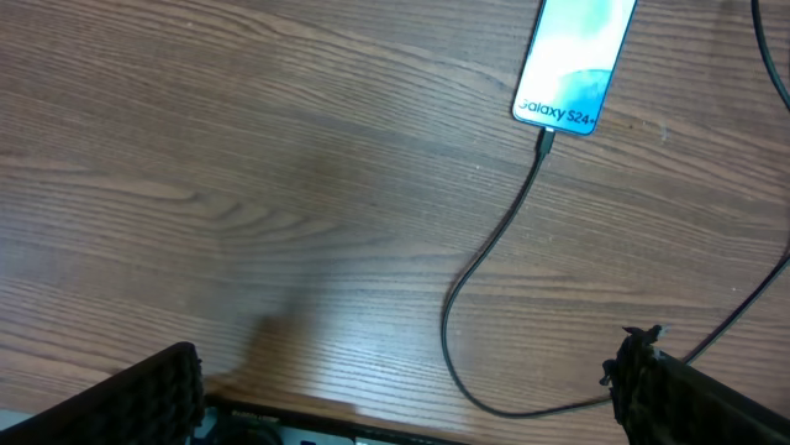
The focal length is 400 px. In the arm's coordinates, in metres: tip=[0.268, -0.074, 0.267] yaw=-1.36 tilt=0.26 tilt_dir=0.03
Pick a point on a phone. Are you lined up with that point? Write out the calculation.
Phone: at (583, 25)
Spot straight below the gripper: (381, 200)
Error right in the image: about 0.167 m
Error up in the image: about 0.149 m
Image right, in the arm's axes = (cos(yaw), sin(yaw)) = (cos(-1.36), sin(-1.36)) = (0.209, -0.978)
Image up, in the arm's axes = (-sin(yaw), cos(yaw)) = (0.978, 0.209)
Move = error right * image right + error up * image up = 0.167 * (0.209, -0.978) + 0.149 * (0.978, 0.209) = (0.181, -0.132) m
Goal = tip + move = (0.268, -0.074) + (0.181, -0.132) = (0.449, -0.206) m
Distance to move = sqrt(0.181^2 + (-0.132)^2) = 0.224 m
Lined up (within 0.02 m)? 0.224 >= 0.02, so no
